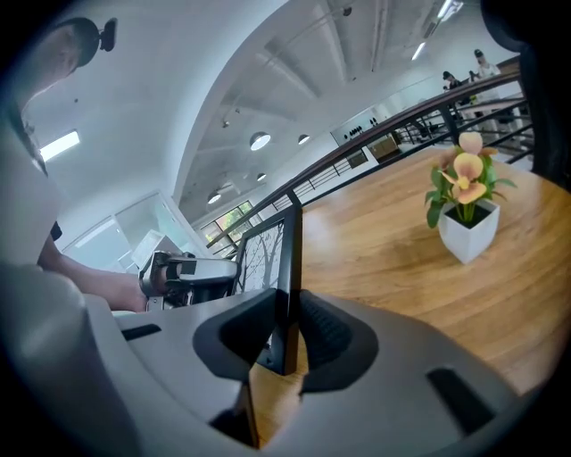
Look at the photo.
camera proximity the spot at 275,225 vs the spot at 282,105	spot at 275,225
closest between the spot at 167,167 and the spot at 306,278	spot at 306,278
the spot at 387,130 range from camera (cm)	57.5
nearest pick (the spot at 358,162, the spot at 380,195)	spot at 380,195
